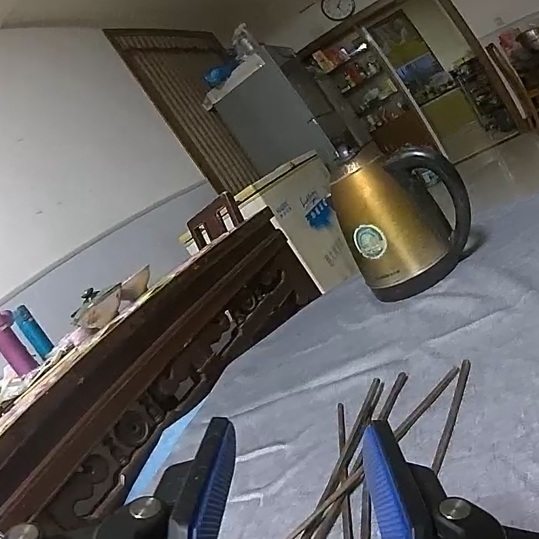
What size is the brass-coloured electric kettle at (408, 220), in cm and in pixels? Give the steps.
Actual size: about 20.1 cm
Opposite edges: (382, 153), (433, 284)
Size in the image = sqrt((433 - 382)^2 + (284 - 153)^2) = 141 px
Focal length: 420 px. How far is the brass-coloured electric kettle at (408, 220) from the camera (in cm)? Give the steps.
Depth = focal length * actual size / size in the image = 420 * 20.1 / 141 = 59.9 cm
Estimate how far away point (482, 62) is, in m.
3.531
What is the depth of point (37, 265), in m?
1.548
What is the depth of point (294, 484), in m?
0.388
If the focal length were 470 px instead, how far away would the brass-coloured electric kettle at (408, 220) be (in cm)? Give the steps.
Depth = focal length * actual size / size in the image = 470 * 20.1 / 141 = 67.0 cm
